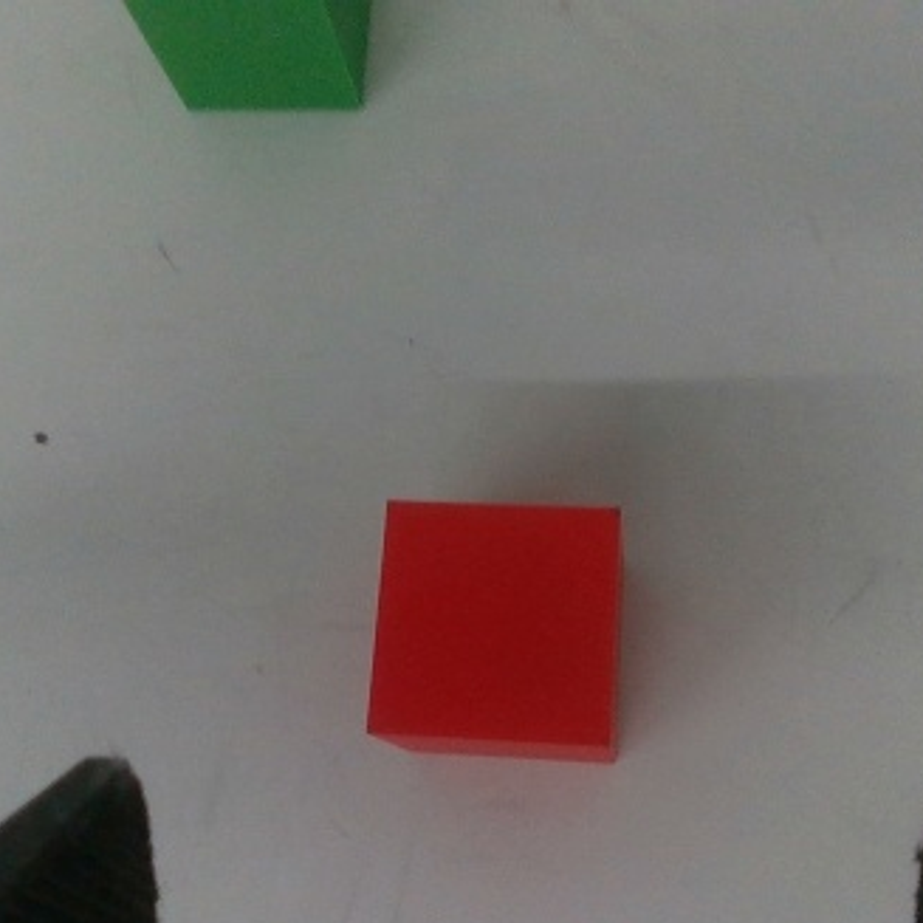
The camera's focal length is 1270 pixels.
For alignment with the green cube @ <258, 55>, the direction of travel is left.
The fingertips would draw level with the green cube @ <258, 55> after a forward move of 9.8 inches.
